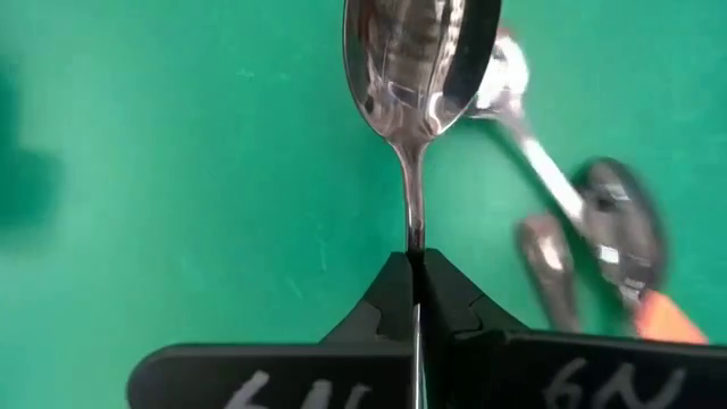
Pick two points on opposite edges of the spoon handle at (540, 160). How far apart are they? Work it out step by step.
True span ≈ 5.5 cm
Edges: (506, 109), (584, 225)
Span in the image = √((584 - 506)² + (225 - 109)²) = 140 px
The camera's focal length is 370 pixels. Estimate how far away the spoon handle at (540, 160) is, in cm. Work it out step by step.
Distance = focal length · true span / span in the image = 370 · 5.5 / 140 = 14.5 cm
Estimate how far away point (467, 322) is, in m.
0.06
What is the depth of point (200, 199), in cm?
15.9
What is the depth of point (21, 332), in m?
0.16
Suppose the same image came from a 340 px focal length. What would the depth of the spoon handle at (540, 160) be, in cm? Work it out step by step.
Distance = focal length · true span / span in the image = 340 · 5.5 / 140 = 13.4 cm
